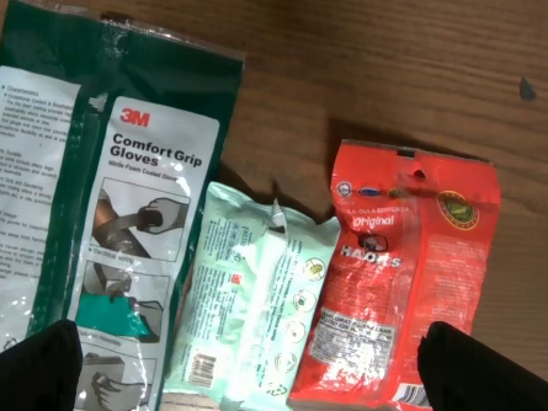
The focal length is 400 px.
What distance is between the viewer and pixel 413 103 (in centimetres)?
26.3

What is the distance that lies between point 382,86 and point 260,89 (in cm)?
7.8

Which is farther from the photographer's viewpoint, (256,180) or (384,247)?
(256,180)

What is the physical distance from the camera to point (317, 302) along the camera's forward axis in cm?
23.1

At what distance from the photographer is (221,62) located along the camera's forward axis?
23.8 cm

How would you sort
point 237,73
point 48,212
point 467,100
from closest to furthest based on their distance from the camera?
point 48,212, point 237,73, point 467,100

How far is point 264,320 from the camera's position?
0.229 m

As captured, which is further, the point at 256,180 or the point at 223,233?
the point at 256,180

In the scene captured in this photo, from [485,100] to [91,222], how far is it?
0.259 m

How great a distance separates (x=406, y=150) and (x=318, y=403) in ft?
0.559

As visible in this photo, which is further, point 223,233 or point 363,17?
point 363,17

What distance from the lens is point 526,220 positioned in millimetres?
280

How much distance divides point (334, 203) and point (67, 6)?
19.5cm

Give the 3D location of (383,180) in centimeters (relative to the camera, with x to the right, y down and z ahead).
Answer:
(6.4, -1.5, 23.8)

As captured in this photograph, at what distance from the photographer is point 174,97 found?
0.749 ft

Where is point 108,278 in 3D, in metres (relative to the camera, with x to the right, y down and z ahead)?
(-0.093, 0.041, 0.219)

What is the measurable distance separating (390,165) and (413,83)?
0.063 metres

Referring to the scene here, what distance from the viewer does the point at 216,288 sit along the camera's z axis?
22.5cm

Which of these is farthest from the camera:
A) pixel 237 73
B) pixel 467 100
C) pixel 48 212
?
pixel 467 100

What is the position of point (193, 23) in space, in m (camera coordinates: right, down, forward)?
(-0.049, -0.110, 0.238)

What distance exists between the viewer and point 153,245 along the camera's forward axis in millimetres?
222

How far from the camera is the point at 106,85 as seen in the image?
0.725 feet

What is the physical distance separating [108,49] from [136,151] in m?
0.063
